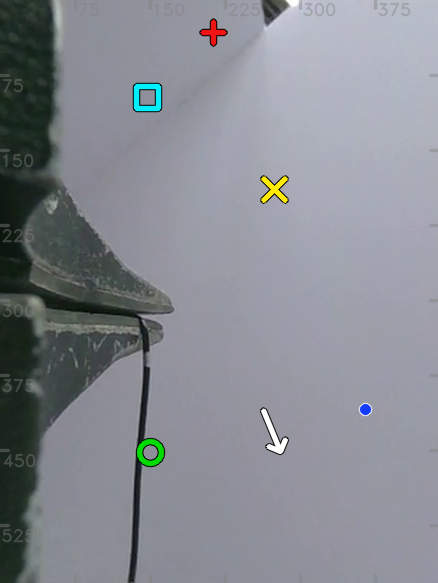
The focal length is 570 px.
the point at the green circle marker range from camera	70 centimetres
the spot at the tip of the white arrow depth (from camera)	67 centimetres
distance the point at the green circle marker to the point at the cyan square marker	46 centimetres
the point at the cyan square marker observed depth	77 centimetres
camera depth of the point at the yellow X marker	75 centimetres
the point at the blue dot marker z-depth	67 centimetres
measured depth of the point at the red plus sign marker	76 centimetres
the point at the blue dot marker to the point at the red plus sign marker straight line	52 centimetres
